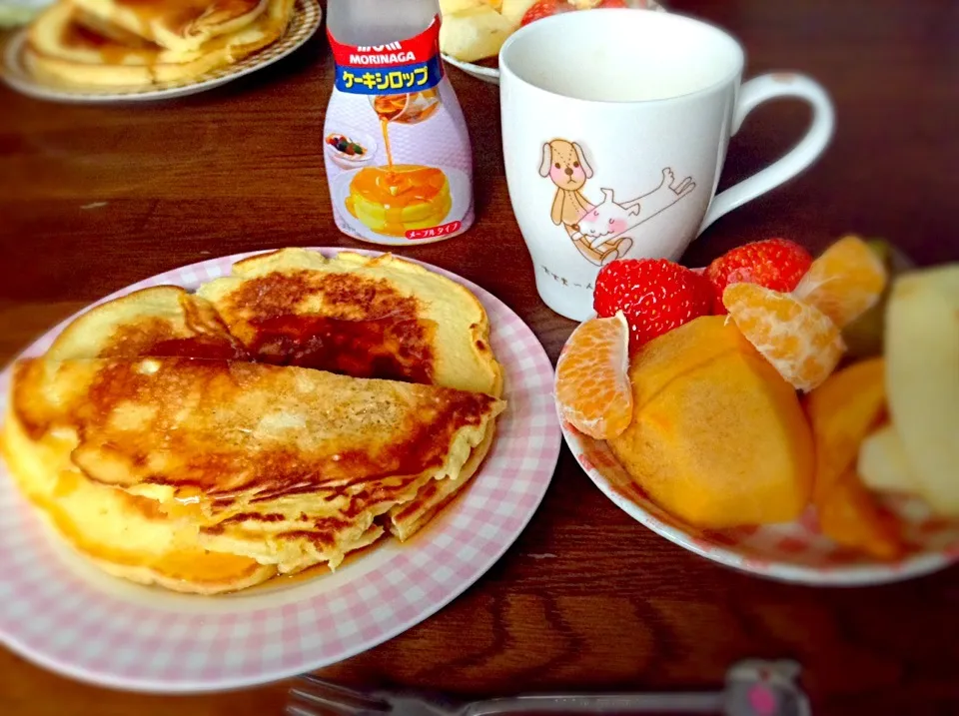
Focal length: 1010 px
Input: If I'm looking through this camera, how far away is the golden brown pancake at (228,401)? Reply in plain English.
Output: The distance between the lens and the golden brown pancake at (228,401) is 333 mm.
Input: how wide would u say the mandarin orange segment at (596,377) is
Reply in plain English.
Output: The real width of the mandarin orange segment at (596,377) is roughly 21 mm.
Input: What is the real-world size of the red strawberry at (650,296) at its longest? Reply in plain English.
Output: At its longest, the red strawberry at (650,296) measures roughly 36 mm.
